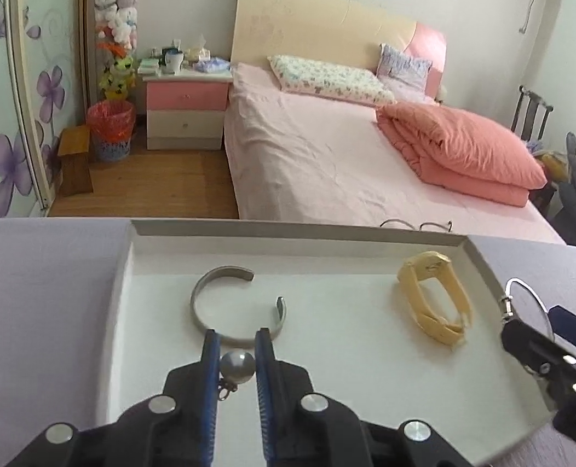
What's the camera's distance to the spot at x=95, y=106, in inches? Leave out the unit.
59.5
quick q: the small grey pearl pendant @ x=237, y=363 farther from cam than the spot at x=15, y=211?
no
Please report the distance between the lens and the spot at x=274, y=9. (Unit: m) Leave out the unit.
1.659
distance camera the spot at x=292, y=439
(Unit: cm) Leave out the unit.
6.4
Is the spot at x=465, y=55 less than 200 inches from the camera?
yes
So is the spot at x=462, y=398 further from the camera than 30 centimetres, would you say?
no
